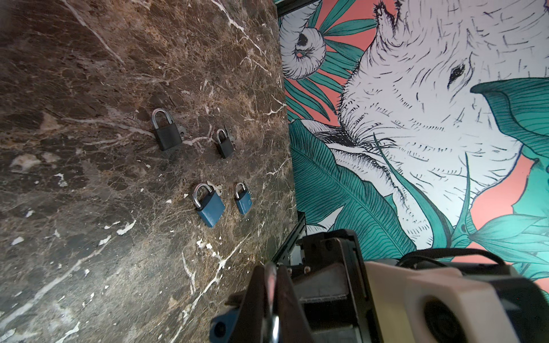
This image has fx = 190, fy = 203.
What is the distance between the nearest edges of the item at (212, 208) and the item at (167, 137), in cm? Approx. 6 centimeters.
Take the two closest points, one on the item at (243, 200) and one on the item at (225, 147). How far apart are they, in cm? Approx. 7 centimeters.
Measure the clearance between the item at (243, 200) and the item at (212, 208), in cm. Approx. 5 centimeters.
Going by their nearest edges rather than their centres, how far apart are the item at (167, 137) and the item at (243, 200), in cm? Approx. 15 centimeters.
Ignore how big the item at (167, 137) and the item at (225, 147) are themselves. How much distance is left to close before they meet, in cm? Approx. 8 centimeters.
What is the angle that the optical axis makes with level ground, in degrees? Approx. 26°.
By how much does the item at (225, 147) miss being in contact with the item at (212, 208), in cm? Approx. 6 centimeters.
